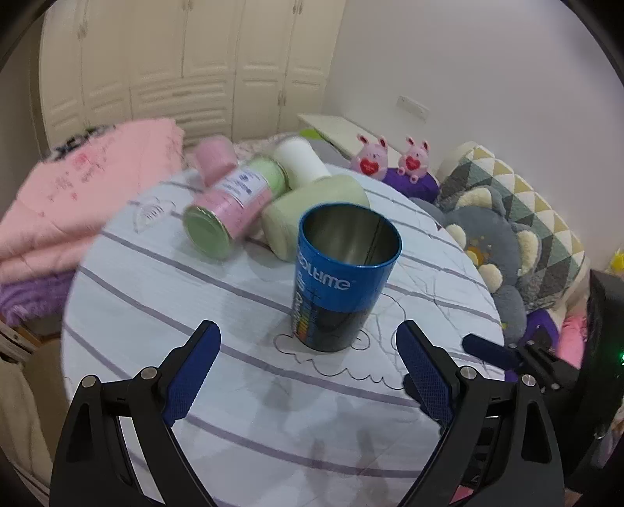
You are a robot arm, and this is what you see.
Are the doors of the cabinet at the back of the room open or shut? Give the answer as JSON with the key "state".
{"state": "shut"}
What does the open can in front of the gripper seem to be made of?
It seems to be made of metal.
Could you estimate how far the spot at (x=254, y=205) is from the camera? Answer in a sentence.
The range from the camera to the spot at (x=254, y=205) is 23.9cm.
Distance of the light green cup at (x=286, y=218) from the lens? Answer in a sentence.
The picture puts the light green cup at (x=286, y=218) at a depth of 22.2cm.
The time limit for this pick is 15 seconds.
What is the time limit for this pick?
The time limit is 15 seconds.
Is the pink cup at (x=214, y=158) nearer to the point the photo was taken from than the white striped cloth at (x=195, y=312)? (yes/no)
No.
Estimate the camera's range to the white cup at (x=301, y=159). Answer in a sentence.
The depth of the white cup at (x=301, y=159) is 30.4cm.
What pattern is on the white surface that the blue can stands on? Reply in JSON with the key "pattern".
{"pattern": "stripes"}
